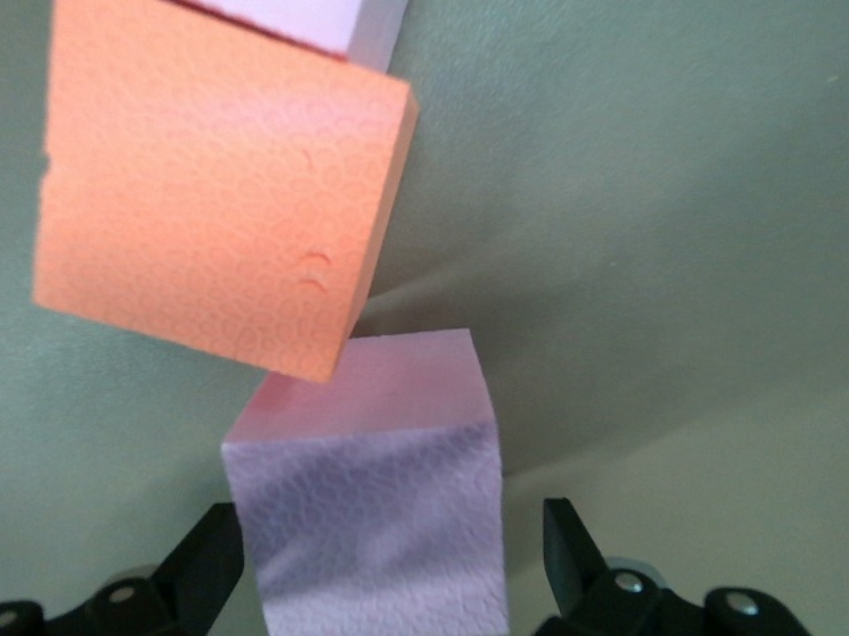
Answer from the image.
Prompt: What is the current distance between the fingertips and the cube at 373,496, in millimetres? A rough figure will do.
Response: 58 mm

